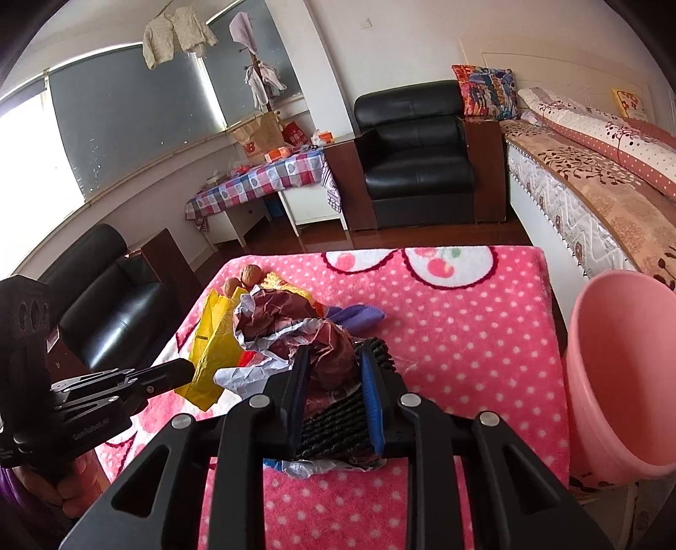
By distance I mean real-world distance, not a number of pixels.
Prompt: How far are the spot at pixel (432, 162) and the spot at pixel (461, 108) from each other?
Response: 0.539 m

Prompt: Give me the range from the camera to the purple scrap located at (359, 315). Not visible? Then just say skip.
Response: 0.259 m

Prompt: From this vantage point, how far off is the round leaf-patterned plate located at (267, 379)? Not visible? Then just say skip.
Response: skip

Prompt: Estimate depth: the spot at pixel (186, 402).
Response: 0.255 m

